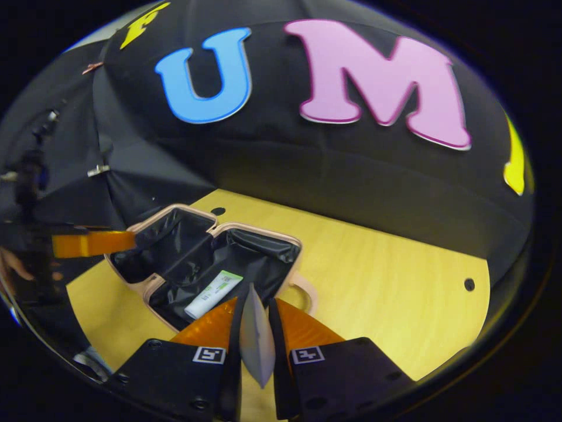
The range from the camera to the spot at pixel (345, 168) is 40 centimetres.
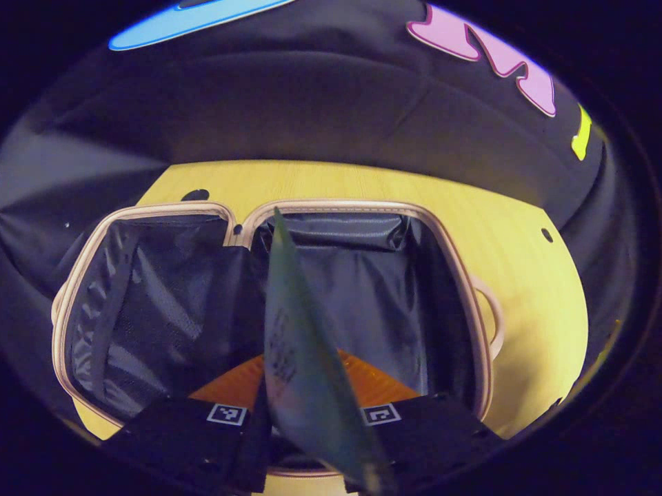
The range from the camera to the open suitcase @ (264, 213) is 23 centimetres.
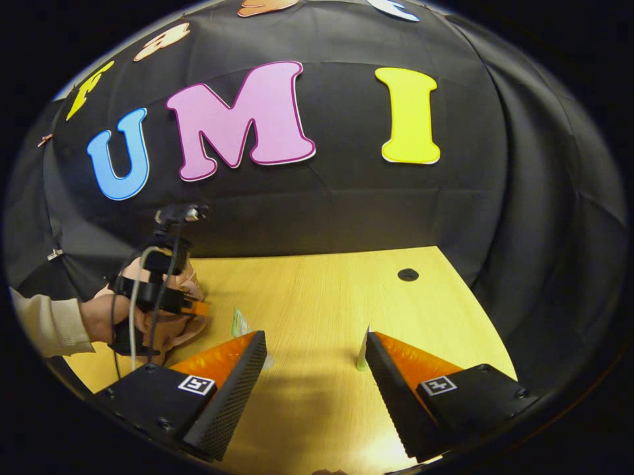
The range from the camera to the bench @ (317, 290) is 49 centimetres.
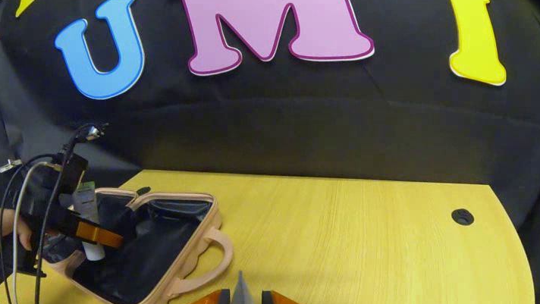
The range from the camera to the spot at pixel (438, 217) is 40 centimetres.
